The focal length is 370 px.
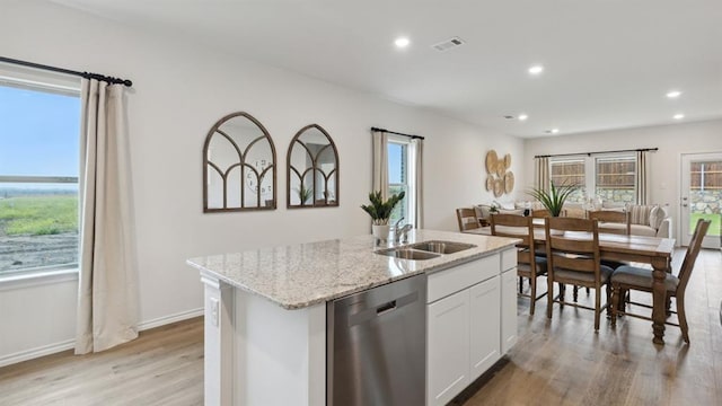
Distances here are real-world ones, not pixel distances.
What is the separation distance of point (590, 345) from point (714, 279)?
361cm

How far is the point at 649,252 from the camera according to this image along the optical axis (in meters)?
2.91

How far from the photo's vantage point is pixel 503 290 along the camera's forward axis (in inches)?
99.7

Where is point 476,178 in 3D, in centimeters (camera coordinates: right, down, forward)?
(243, -51, 767)

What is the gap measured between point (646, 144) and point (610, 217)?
536 cm

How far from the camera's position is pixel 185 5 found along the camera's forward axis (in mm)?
2752

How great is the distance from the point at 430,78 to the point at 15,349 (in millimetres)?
4591

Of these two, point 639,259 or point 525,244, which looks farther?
point 525,244

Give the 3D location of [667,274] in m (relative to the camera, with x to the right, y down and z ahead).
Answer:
(2.56, 0.60, 3.05)

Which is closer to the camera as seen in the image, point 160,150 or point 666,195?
point 160,150

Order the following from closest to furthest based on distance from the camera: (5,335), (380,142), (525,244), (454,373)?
(454,373), (5,335), (525,244), (380,142)

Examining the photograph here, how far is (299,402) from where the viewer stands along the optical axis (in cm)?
138

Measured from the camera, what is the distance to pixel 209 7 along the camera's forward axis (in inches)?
110

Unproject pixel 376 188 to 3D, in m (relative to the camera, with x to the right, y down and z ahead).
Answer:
(0.22, -0.20, 5.18)

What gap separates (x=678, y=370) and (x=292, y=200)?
3636 mm

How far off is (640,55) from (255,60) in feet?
12.9

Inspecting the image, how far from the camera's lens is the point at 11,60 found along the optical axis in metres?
2.51

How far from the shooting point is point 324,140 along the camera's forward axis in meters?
4.57

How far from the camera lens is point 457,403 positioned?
2139 mm

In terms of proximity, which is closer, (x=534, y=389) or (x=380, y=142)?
(x=534, y=389)

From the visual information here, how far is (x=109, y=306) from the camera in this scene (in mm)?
2865

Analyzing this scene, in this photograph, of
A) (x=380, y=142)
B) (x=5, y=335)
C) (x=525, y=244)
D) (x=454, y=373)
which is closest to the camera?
(x=454, y=373)

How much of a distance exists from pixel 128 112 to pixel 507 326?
11.2 ft
